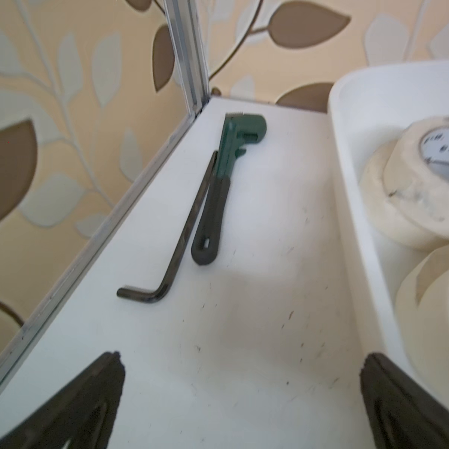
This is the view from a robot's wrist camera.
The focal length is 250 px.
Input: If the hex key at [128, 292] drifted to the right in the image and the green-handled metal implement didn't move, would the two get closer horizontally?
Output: Yes.
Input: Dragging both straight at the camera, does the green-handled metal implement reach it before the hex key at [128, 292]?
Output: No.
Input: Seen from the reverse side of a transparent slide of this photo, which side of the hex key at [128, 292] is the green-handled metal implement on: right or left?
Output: Left.
